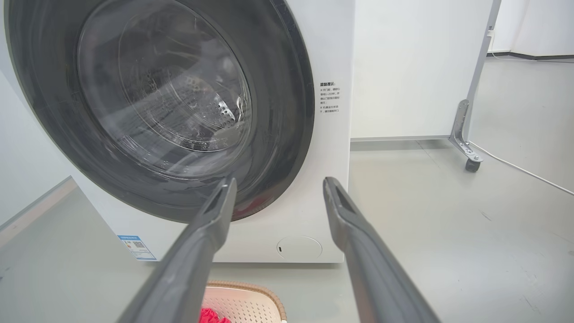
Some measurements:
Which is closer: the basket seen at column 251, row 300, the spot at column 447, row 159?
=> basket seen at column 251, row 300
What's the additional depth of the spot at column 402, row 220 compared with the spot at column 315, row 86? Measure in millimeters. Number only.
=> 402
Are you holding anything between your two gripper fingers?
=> No, nothing is held.
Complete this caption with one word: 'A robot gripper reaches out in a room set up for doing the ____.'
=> Laundry
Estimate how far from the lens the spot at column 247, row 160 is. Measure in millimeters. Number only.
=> 409
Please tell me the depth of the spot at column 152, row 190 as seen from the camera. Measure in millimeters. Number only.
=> 459
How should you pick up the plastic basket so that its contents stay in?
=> Grip the rim, keep it level
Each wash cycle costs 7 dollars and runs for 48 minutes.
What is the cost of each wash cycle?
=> 7 dollars
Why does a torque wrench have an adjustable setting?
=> It lets the user tighten a bolt to a chosen torque without overtightening it.
